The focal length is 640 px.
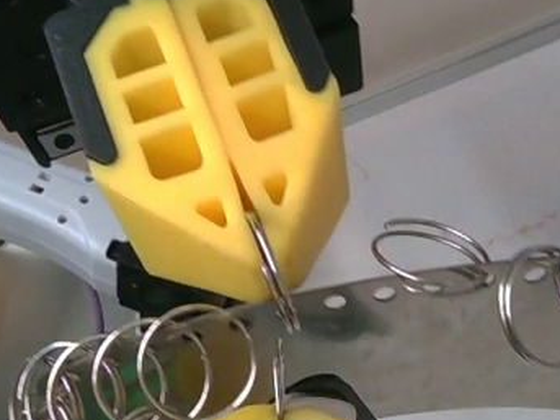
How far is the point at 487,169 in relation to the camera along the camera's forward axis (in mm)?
532

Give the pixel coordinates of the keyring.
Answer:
(508, 314)

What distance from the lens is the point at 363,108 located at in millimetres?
650

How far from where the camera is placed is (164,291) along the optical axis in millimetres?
386

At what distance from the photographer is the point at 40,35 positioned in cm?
15.2

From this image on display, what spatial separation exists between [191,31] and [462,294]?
74mm

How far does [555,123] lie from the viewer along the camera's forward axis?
0.54 m

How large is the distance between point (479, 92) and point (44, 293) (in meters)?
0.46

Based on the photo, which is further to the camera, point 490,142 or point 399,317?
point 490,142

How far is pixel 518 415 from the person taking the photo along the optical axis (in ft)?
1.27

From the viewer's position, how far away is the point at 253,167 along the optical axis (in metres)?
0.12

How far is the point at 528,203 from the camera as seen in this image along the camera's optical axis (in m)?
0.49

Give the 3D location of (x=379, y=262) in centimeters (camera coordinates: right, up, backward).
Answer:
(7.3, -3.8, -47.2)

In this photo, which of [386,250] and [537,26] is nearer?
[386,250]

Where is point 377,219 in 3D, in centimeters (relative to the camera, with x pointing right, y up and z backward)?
(8.2, -0.8, -53.6)

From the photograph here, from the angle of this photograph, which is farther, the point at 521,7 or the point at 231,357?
the point at 521,7

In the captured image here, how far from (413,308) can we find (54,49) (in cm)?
8.7

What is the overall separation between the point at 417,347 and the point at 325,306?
0.065 feet
